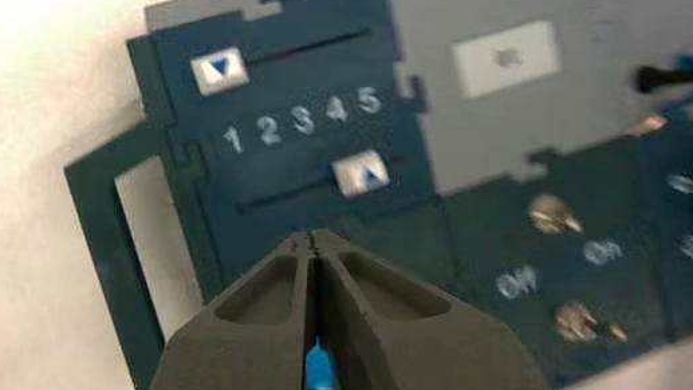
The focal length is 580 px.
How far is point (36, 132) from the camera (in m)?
0.30
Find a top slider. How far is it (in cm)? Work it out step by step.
Position in the image: (219, 73)
Edge pixels: (196, 79), (244, 63)
Span in pixels = sqrt((244 - 196)^2 + (79 - 63)^2) = 51 px
Actual span ≈ 2.0 cm
Depth = focal length * actual span / span in pixels = 580 * 2.0 / 51 = 22.7 cm
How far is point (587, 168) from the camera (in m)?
0.27
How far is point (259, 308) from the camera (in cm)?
9.4
